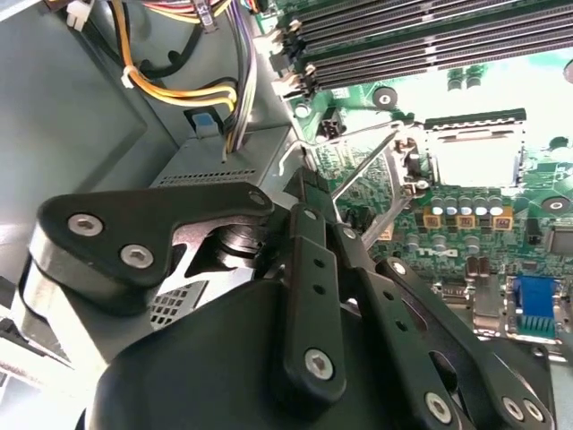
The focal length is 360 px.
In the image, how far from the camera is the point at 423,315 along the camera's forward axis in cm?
10.5

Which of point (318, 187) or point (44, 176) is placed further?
point (44, 176)

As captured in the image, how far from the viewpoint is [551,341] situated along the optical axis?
218 mm

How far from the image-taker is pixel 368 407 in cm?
6.8

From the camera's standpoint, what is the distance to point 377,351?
0.080m

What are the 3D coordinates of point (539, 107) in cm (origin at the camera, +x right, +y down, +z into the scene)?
(10.7, -4.5, 14.8)

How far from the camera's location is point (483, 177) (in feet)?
0.572

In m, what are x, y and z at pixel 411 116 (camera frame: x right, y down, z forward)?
(0.061, -0.047, 0.172)

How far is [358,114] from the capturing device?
7.12 inches

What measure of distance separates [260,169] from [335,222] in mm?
69

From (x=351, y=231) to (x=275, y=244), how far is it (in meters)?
0.031

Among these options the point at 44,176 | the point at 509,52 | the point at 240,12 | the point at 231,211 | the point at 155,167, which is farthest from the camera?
the point at 155,167

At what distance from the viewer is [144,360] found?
0.057 metres

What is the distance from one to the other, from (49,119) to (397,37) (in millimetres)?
173

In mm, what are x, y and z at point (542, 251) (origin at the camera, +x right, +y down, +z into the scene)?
(152, 23, 208)

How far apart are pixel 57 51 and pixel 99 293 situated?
17.5 centimetres

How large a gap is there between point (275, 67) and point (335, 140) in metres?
0.056

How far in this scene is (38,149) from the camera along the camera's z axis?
0.176 metres

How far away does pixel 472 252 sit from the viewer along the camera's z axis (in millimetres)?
216

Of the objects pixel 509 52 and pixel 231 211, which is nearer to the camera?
pixel 231 211

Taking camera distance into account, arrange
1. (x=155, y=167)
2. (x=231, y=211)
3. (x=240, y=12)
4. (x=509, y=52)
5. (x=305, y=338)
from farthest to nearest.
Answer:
1. (x=155, y=167)
2. (x=240, y=12)
3. (x=509, y=52)
4. (x=231, y=211)
5. (x=305, y=338)

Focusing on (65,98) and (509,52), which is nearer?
(509,52)
